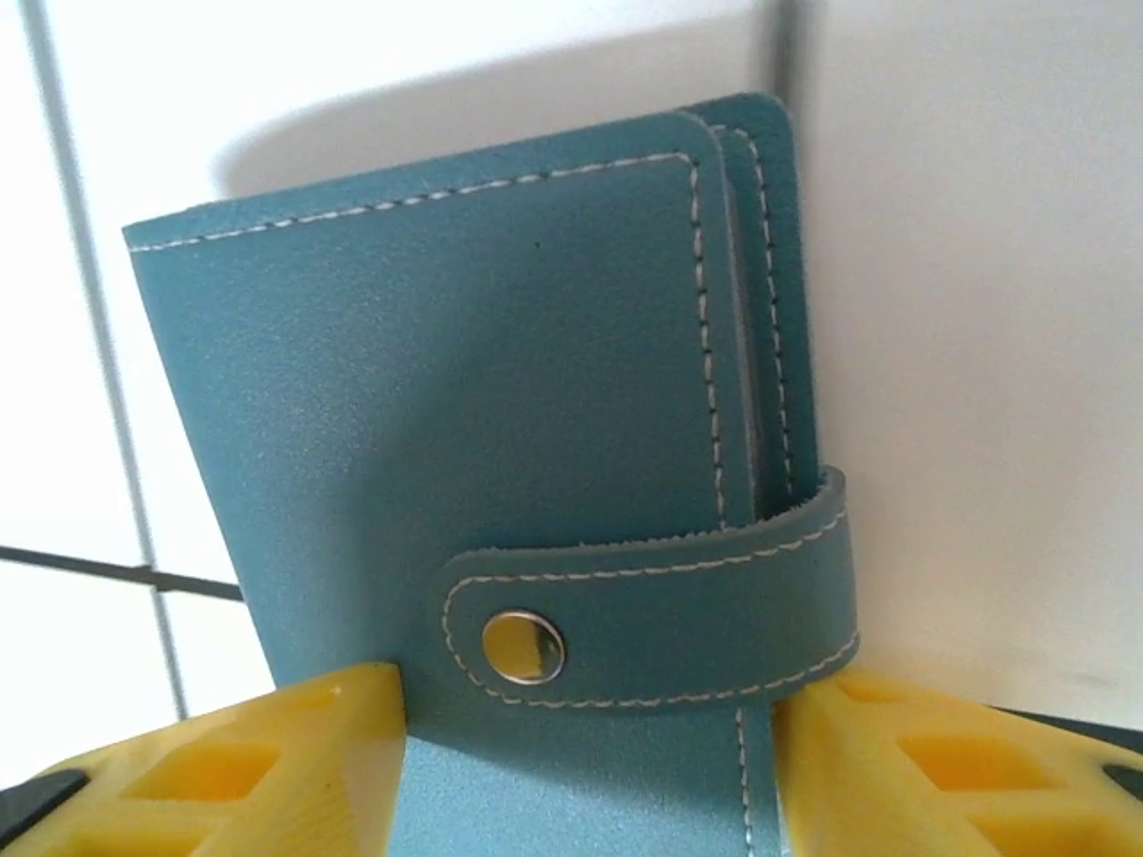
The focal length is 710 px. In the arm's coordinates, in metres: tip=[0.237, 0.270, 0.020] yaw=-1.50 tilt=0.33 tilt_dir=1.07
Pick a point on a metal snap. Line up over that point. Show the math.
Metal snap: pixel (522, 647)
Going straight down, the gripper lands at: (586, 696)
Offset right in the image: about -0.002 m
Offset up in the image: about 0.018 m
Image right, in the arm's axes = (cos(yaw), sin(yaw)) = (cos(-1.50), sin(-1.50)) = (0.071, -0.997)
Image up, in the arm's axes = (-sin(yaw), cos(yaw)) = (0.997, 0.071)
Move = offset right * image right + offset up * image up = -0.002 * (0.071, -0.997) + 0.018 * (0.997, 0.071) = (0.018, 0.003) m
Target = tip + move = (0.237, 0.270) + (0.018, 0.003) = (0.255, 0.273) m
Length of the move = sqrt(0.018^2 + 0.003^2) = 0.018 m
Lined up before the move (within 0.02 m)? 0.018 < 0.02, so yes
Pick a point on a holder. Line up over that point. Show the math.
Holder: pixel (465, 357)
Going straight down, the gripper lands at: (586, 696)
Offset right in the image: about -0.009 m
Offset up in the image: about 0.048 m
Image right, in the arm's axes = (cos(yaw), sin(yaw)) = (cos(-1.50), sin(-1.50)) = (0.071, -0.997)
Image up, in the arm's axes = (-sin(yaw), cos(yaw)) = (0.997, 0.071)
Move = offset right * image right + offset up * image up = -0.009 * (0.071, -0.997) + 0.048 * (0.997, 0.071) = (0.047, 0.012) m
Target = tip + move = (0.237, 0.270) + (0.047, 0.012) = (0.284, 0.282) m
Length of the move = sqrt(0.047^2 + 0.012^2) = 0.049 m
Lined up before the move (within 0.02 m)? 0.049 >= 0.02, so no
